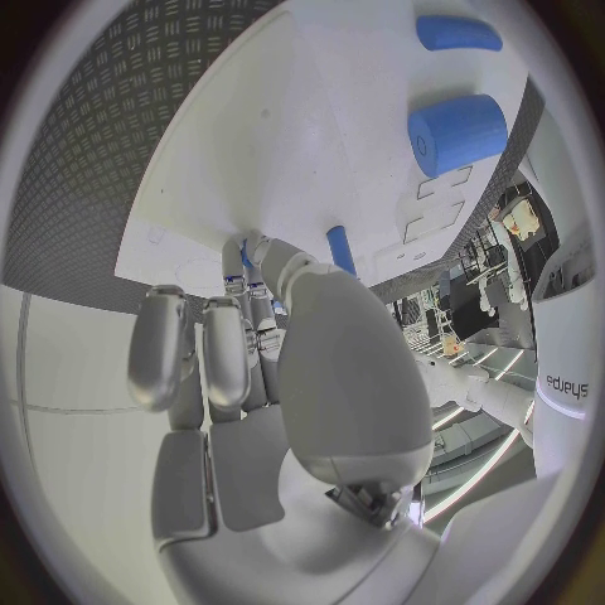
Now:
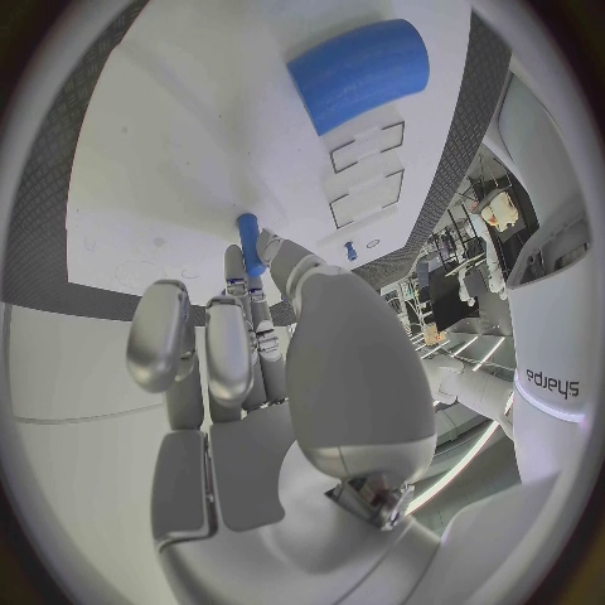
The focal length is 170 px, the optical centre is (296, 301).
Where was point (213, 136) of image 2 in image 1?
[333, 149]
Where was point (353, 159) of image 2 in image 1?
[432, 190]
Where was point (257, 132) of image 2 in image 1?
[369, 156]
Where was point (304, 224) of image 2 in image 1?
[373, 237]
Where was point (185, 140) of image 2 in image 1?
[307, 145]
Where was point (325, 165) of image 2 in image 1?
[406, 191]
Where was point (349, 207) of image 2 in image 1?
[418, 227]
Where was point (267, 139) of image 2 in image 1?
[374, 163]
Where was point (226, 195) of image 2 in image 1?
[321, 205]
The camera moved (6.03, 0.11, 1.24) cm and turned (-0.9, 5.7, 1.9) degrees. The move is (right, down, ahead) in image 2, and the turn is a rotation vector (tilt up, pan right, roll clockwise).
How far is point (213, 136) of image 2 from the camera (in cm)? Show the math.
In image 1: (333, 149)
Lens distortion: too large to triangulate
Estimated depth ≈ 7.5 cm
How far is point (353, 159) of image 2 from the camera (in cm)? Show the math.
In image 1: (432, 190)
Lens distortion: too large to triangulate
Estimated depth ≈ 10.1 cm
